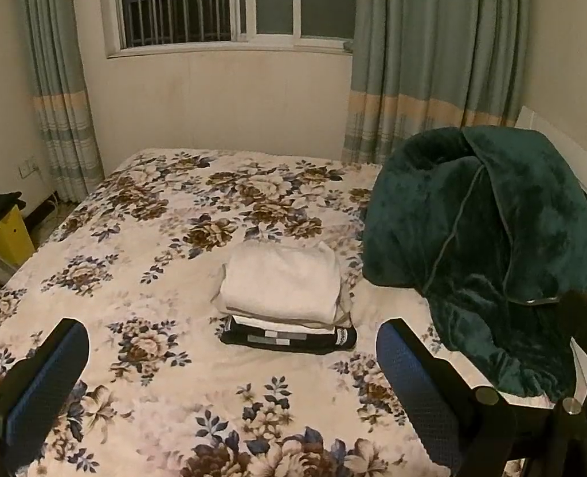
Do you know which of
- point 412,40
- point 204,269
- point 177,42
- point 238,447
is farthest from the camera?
point 177,42

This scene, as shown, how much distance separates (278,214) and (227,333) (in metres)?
0.570

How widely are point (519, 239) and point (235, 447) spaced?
0.942 m

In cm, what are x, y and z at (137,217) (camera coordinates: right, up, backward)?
(-59.4, 7.9, -125.2)

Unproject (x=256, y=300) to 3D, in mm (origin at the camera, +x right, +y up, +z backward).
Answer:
(-80, -138, -774)

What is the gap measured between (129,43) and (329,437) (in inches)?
91.22

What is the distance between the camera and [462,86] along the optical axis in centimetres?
146.1

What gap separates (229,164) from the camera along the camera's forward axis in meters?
1.601

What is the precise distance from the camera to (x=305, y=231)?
1.226 metres

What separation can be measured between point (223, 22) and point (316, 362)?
5.939ft

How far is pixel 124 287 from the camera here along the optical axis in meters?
0.963

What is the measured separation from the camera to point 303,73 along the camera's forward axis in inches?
66.01

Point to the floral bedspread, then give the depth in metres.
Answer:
(137, 402), 0.682 metres

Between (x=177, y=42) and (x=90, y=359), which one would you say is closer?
(x=90, y=359)

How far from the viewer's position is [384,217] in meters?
1.080

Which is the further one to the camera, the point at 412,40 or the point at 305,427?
the point at 412,40

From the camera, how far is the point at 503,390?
762mm

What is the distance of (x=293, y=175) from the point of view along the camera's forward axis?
1.518 m
